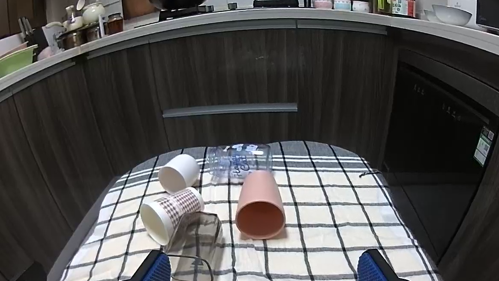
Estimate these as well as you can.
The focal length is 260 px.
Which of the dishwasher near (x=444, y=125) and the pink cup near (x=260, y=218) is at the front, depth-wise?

The pink cup.

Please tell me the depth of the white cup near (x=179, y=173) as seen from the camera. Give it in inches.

19 inches.

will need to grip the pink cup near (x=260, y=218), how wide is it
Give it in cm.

6 centimeters.

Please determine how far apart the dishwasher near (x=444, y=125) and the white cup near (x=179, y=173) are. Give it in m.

0.70 meters.

